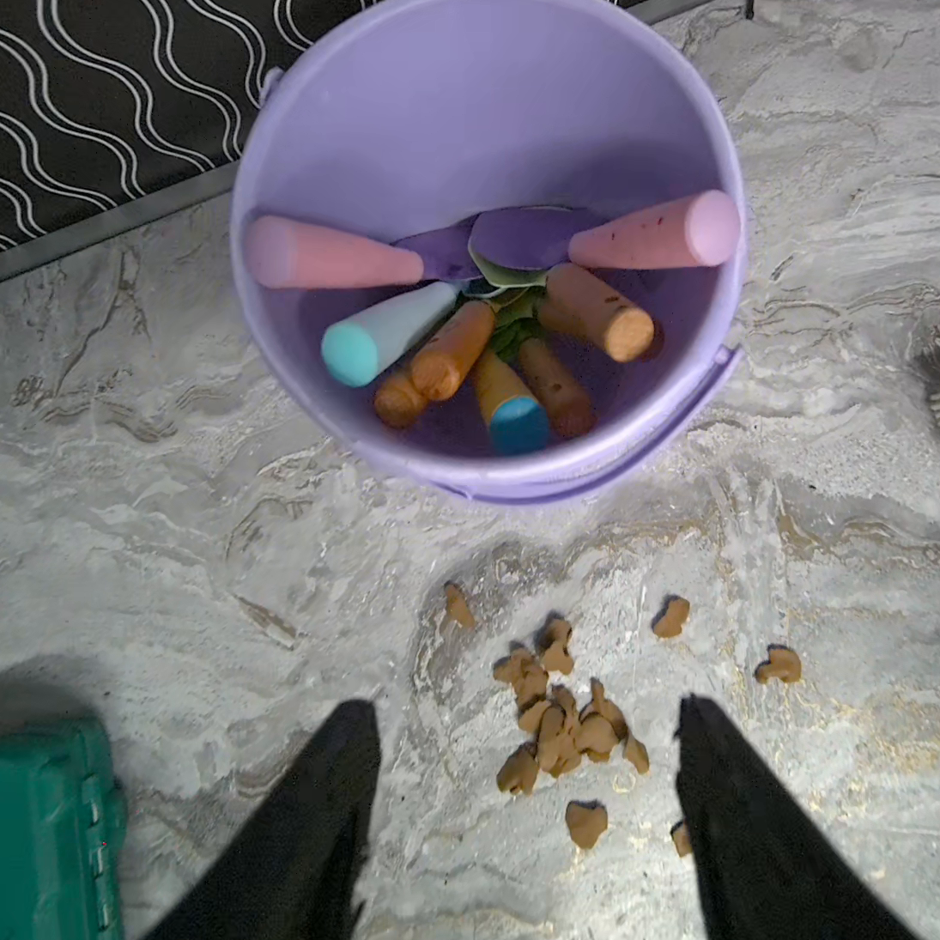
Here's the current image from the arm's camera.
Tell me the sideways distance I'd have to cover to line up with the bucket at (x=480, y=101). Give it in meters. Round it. 0.03 meters left.
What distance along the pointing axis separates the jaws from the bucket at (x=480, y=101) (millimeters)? 272 millimeters.
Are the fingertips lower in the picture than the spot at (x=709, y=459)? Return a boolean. True.
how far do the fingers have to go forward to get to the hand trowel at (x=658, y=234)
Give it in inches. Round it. 7 inches.
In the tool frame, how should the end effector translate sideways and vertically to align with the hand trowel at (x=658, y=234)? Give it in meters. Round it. 0.05 meters right, then 0.04 meters up.
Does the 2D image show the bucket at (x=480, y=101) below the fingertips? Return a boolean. False.
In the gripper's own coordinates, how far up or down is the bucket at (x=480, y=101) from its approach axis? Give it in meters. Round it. 0.09 meters up.
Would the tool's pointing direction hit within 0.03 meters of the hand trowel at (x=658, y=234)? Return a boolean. False
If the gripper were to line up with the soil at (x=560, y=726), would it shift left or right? Right.
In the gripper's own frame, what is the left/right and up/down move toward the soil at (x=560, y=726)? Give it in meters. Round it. 0.02 meters right, then 0.23 meters down.
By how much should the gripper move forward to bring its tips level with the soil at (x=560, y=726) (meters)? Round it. 0.17 meters.
